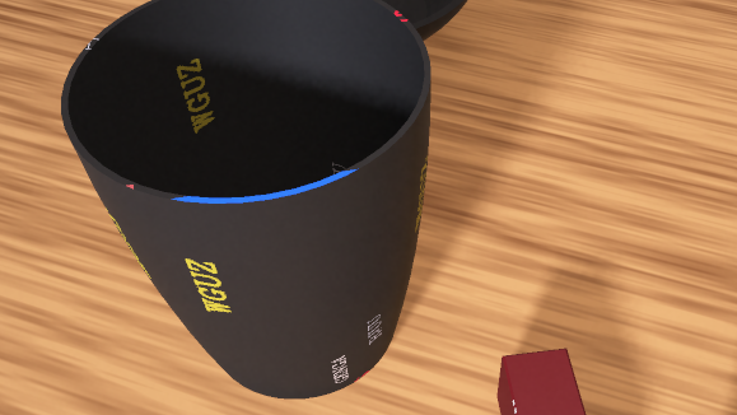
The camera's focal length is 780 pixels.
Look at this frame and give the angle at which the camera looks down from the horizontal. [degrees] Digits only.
47

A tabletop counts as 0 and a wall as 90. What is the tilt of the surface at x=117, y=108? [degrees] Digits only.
87

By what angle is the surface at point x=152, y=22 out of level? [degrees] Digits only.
89

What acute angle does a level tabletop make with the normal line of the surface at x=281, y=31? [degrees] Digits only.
3

